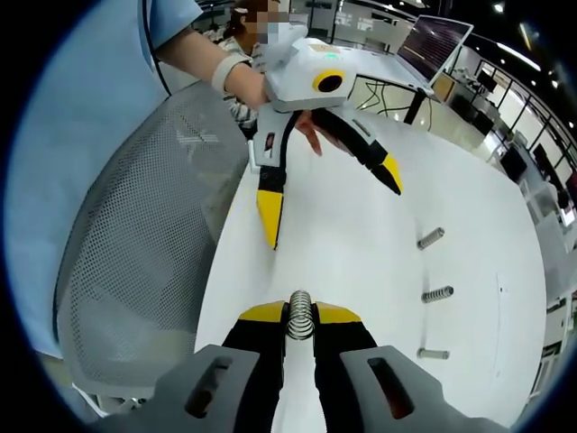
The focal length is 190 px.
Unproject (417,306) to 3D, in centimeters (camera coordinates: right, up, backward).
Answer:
(17.6, -12.4, -21.6)

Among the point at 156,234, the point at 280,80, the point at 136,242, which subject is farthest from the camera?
the point at 156,234

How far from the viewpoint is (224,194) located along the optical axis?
11.73 inches

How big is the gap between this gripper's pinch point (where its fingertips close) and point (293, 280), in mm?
108

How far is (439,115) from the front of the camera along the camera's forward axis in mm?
2265

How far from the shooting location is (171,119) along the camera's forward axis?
7.49 inches

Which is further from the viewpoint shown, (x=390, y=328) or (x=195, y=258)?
(x=195, y=258)

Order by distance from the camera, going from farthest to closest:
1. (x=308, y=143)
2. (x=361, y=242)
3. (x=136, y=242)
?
1. (x=308, y=143)
2. (x=361, y=242)
3. (x=136, y=242)

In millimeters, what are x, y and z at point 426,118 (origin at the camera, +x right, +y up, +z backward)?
(1981, 1546, -2091)

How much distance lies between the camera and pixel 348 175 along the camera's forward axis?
1.059 feet

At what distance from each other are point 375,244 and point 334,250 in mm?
65

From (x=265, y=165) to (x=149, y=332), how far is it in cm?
23.7

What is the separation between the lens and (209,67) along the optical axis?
0.519 feet

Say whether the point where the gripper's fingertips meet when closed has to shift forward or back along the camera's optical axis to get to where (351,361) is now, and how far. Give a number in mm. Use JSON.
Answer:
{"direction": "back", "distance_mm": 75}

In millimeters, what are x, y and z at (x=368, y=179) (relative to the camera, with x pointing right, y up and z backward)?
(130, 75, -322)

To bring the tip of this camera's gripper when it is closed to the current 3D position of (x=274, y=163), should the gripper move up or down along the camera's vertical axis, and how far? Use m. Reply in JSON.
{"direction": "up", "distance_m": 0.110}

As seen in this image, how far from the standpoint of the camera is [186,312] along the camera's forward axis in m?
0.22

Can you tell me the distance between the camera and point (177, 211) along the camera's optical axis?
8.74 inches

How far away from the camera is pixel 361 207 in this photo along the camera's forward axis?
0.956 ft

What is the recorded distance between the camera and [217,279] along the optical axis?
22.7 centimetres

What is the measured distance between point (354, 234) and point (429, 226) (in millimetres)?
153

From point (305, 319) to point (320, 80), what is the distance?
171 millimetres

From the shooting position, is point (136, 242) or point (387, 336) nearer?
point (136, 242)

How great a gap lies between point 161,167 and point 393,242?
342 mm

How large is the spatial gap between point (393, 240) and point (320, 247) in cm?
11.7

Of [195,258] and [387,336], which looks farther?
[195,258]

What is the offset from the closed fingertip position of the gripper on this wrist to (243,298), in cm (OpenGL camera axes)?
(-6.8, -3.4, -9.2)
